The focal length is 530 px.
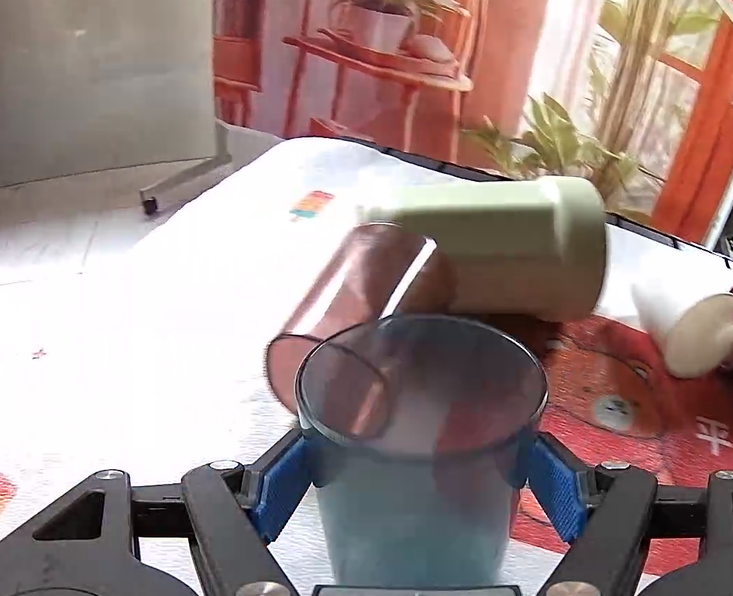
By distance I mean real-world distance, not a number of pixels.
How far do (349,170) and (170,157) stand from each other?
1.302 meters

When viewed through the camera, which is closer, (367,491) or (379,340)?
(367,491)

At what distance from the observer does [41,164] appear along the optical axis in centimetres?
145.5

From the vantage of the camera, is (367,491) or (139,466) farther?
(139,466)

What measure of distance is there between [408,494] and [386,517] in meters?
0.011

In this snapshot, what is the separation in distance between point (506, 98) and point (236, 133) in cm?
74.5

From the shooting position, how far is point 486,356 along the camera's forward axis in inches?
5.57

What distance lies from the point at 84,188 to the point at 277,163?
127.0cm

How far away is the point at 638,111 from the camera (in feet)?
2.379

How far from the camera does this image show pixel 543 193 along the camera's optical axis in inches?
11.14

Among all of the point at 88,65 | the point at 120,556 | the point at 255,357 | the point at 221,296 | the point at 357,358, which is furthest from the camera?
the point at 88,65

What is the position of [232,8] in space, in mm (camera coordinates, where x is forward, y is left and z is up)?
(1109, 336, 696)

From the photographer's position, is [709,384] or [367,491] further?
[709,384]

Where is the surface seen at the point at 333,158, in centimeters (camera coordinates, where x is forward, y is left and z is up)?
(47.9, 3.2, 13.0)

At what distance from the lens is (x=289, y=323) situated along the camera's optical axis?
22.3 cm

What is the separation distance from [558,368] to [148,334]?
0.240 meters

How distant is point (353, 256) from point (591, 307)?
0.140 meters

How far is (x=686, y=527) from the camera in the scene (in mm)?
83

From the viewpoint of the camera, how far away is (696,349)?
0.273 meters

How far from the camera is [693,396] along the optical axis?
0.911 feet

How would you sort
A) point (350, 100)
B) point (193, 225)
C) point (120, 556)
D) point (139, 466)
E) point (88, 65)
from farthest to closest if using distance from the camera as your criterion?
point (88, 65) → point (350, 100) → point (193, 225) → point (139, 466) → point (120, 556)

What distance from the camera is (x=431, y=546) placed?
0.121 meters

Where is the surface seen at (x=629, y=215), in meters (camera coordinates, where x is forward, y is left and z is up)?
(0.815, -0.446, 0.144)
